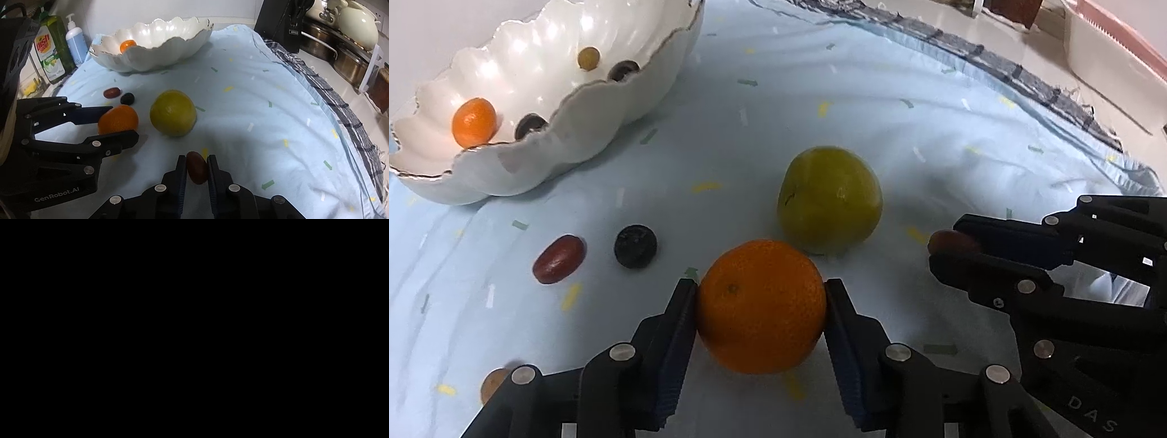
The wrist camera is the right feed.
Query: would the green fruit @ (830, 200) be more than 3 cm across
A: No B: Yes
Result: B
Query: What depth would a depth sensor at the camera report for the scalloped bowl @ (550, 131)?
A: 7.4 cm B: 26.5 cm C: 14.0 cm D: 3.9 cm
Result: C
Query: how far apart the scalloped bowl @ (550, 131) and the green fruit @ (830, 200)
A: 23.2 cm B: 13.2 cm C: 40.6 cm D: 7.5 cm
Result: B
